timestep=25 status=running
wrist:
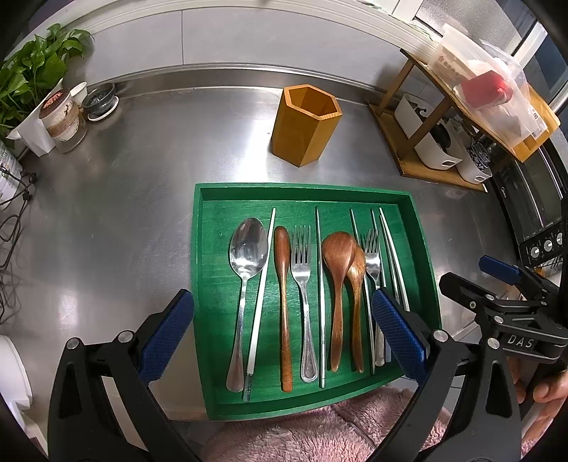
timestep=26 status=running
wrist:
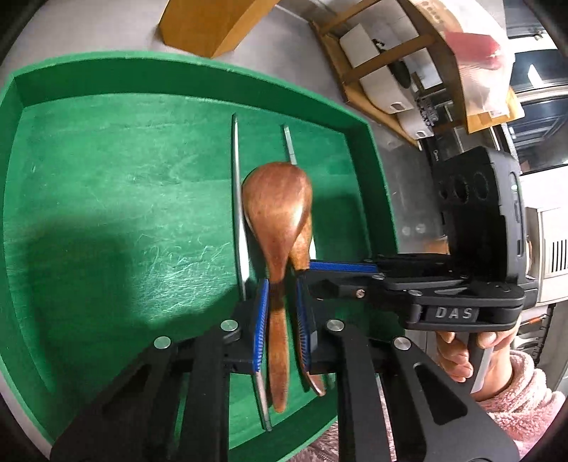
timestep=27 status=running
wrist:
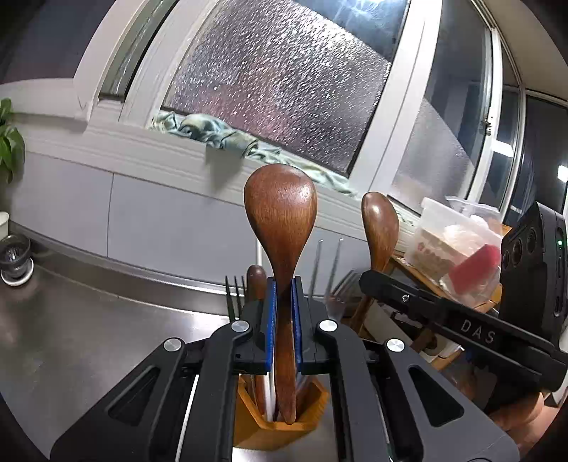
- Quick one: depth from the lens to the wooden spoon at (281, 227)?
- About 4.5 in
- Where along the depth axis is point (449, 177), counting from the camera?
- About 19.3 in
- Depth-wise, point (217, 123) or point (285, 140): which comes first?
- Point (217, 123)
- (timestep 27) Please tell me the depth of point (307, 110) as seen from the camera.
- About 12.0 in
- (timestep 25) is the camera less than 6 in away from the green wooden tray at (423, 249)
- No
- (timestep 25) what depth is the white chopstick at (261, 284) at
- About 9.4 in
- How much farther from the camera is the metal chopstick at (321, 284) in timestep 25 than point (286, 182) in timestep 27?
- 5.2 in
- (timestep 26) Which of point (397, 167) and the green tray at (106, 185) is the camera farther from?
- Point (397, 167)
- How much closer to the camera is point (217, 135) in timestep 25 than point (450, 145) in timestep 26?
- 10.3 in
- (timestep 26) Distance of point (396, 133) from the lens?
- About 16.7 in
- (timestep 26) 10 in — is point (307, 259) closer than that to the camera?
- Yes
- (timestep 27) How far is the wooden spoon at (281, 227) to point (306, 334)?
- About 2.2 in
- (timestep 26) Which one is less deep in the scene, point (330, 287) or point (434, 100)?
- Point (330, 287)
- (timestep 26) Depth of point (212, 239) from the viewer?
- About 4.7 in
